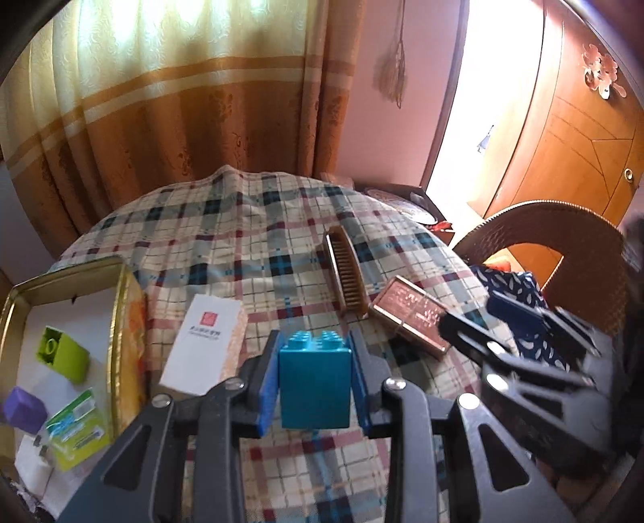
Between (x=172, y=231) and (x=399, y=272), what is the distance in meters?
0.253

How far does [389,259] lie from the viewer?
0.771ft

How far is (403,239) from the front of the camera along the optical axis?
25.1 centimetres

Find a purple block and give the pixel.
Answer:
(22, 408)

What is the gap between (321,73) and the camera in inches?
15.48

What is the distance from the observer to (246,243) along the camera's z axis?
243mm

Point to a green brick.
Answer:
(62, 354)

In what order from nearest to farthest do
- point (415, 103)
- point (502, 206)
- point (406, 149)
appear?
point (415, 103), point (406, 149), point (502, 206)

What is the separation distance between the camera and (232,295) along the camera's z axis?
202 mm

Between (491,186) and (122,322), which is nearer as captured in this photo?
(122,322)

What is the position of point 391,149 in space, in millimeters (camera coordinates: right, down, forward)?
(275, -450, 770)

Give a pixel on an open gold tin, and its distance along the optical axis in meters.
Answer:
[120,322], 0.127 meters

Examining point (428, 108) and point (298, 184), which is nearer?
point (298, 184)

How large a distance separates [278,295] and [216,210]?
5.74 inches

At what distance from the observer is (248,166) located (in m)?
0.580

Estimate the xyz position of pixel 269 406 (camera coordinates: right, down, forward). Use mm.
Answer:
(-16, 47, 78)

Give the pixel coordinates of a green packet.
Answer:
[76, 426]

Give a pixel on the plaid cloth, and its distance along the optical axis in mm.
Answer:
[250, 225], 258 mm

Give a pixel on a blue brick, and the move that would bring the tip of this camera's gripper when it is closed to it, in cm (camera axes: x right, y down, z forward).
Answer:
(315, 380), offset (0.0, 1.0, -3.3)

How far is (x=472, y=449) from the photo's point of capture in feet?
0.143

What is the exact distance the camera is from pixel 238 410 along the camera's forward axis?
68 mm

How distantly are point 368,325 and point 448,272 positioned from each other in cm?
10.8
